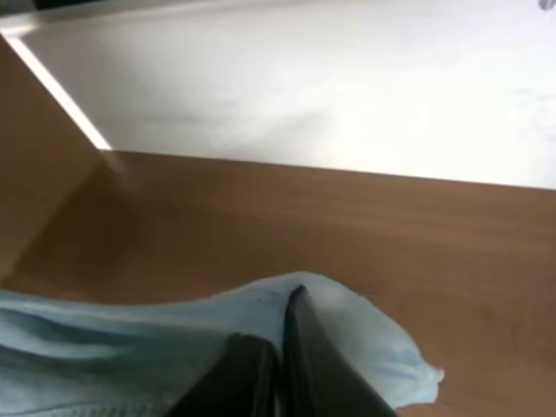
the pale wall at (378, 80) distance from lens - 24 in
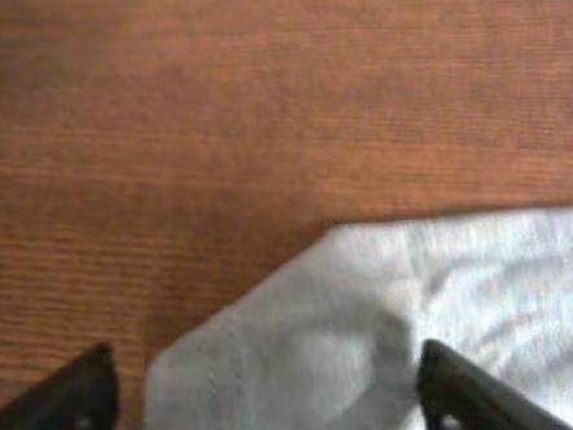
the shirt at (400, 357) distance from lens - 4 in
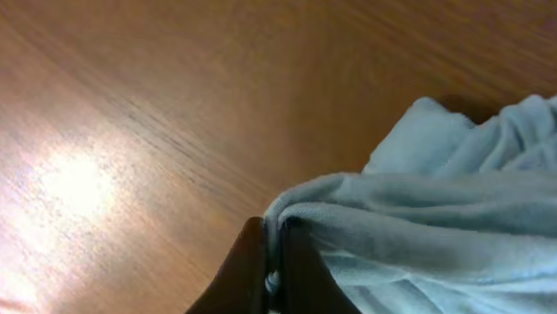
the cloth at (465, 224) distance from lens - 7 in
